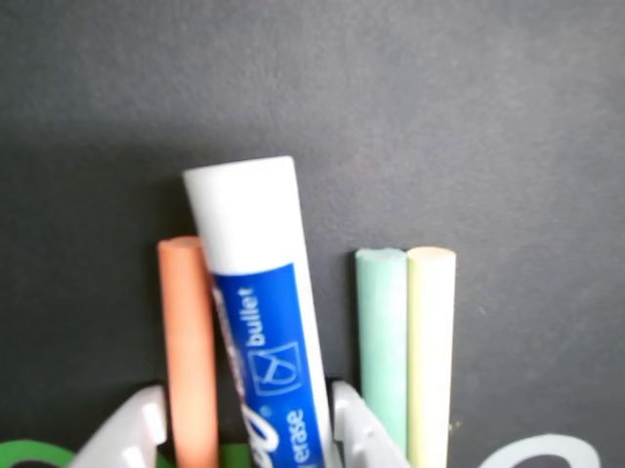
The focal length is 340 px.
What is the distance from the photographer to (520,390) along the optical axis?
0.082 m

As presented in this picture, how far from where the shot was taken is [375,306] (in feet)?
0.219

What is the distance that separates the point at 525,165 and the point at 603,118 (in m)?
0.016

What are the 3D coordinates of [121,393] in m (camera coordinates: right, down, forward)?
(-0.045, 0.037, 0.080)

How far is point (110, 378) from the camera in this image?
0.079m

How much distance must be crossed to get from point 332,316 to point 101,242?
0.050m

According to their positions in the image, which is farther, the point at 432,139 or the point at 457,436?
the point at 457,436

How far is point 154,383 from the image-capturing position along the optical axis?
79 millimetres

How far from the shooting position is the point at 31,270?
70mm

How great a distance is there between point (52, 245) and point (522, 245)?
96mm

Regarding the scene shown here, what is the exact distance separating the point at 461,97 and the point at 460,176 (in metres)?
0.014

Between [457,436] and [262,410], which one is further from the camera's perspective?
[457,436]

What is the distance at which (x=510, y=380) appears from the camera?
0.265ft

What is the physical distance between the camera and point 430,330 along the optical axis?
0.068 metres

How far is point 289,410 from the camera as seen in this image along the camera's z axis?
0.062 metres

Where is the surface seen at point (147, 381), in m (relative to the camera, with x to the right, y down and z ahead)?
(-0.038, 0.033, 0.079)

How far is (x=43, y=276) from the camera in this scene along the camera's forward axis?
0.232 feet

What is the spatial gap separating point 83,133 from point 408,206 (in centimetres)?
6.3

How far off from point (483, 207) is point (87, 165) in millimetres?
77

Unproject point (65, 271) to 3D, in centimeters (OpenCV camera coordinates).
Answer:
(-5.1, 0.7, 7.0)
